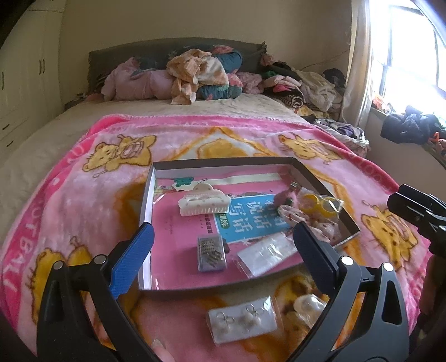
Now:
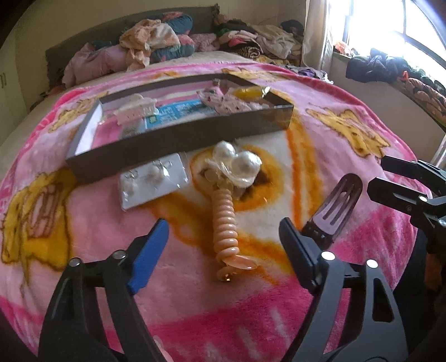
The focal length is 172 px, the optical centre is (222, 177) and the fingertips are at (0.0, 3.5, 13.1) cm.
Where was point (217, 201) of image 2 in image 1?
[296, 339]
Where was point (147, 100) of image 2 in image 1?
[218, 195]
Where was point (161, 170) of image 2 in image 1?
[255, 317]
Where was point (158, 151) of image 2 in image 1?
[245, 287]
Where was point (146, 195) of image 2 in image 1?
[239, 334]
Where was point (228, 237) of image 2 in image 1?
out of view
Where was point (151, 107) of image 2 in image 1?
[224, 207]
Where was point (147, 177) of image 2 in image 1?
[240, 319]
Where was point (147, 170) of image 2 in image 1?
[240, 313]
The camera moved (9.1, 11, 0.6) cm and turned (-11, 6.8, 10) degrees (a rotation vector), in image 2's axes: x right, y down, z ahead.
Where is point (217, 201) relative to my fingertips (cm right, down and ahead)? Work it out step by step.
Same point in image 1: (296, 339)
Lens distortion: too large to triangulate
Depth ≈ 13.5 cm
Right of the camera = (x - centre x) * depth / focal length = (217 - 222) * 13.5 / 172 = -0.4 cm
Down from the camera = (y - centre y) * depth / focal length = (201 - 177) * 13.5 / 172 = 1.9 cm
From the fingertips = (right, down, depth) - fingertips = (-0.4, 1.9, 13.5) - (0.0, 3.5, 13.1) = (-0.4, -1.6, 0.4) cm
Is that point where the fingertips would close? maybe
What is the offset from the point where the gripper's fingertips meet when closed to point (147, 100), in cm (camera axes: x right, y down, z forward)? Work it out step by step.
Same point in image 1: (218, 195)
Lens distortion: too large to triangulate
Depth ≈ 24.3 cm
Right of the camera ≈ -12.4 cm
Down from the camera ≈ -12.7 cm
From the fingertips = (right, down, depth) - fingertips = (-12.4, -12.7, 24.3) - (0.0, 3.5, 13.1) = (-12.4, -16.2, 11.2) cm
Is that point where the fingertips would close? no
